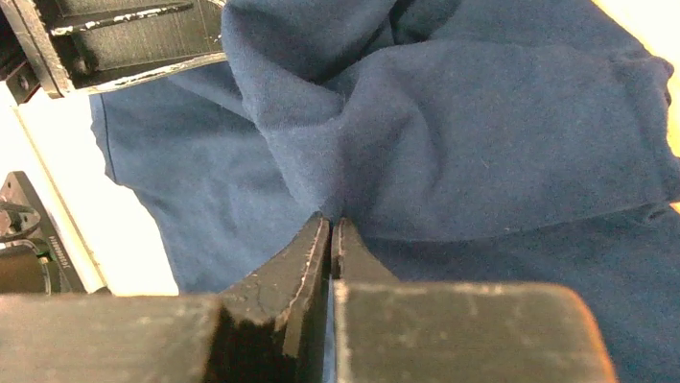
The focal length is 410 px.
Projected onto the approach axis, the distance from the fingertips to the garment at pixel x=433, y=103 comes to 1.4 inches.
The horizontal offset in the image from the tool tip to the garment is 1.5 inches to the right.
